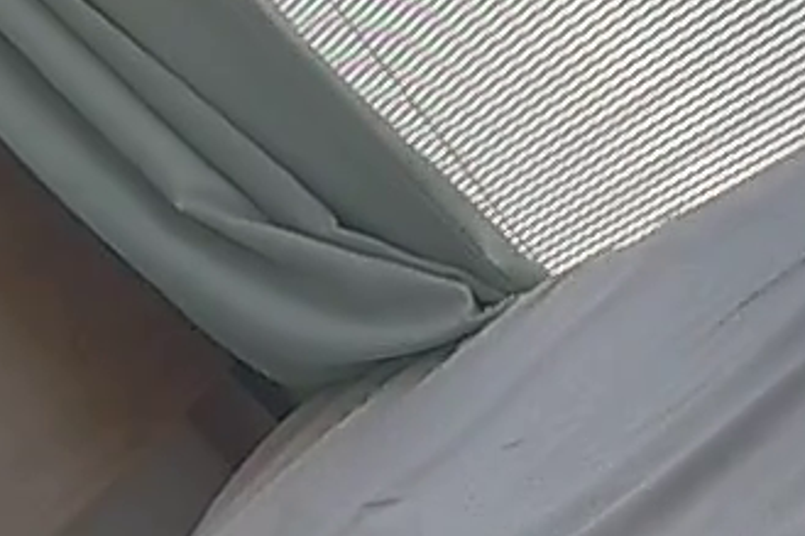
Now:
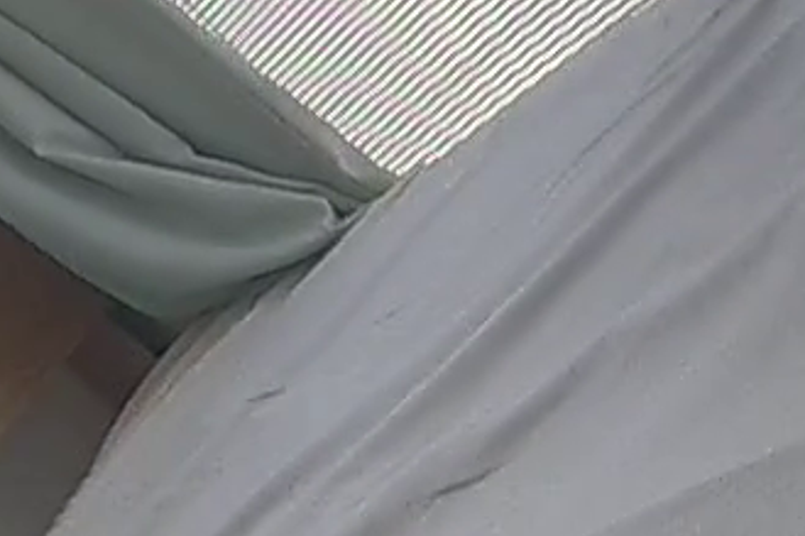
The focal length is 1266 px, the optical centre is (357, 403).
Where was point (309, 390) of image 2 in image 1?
[428, 510]
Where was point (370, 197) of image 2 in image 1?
[515, 291]
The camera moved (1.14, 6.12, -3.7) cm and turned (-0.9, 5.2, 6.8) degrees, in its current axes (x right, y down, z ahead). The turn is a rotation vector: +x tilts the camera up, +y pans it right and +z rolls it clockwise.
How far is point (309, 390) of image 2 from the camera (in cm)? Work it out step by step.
In image 1: (428, 510)
Lens distortion: small
With the camera's turn undone = (428, 510) rotated by (0.9, -5.2, -6.8) degrees = (324, 488)
Disparity in y = 488 − 390 = 98 px
Pixels from centre = 488 − 403 = 85 px
Depth = (focal length × move down − pixels from centre × move ahead) ÷ disparity = (1266 × 6.12 − 85 × (-3.7)) ÷ 98 = (7747.92 − (-314.5)) ÷ 98 = 8062.42 ÷ 98 = 82.3 cm
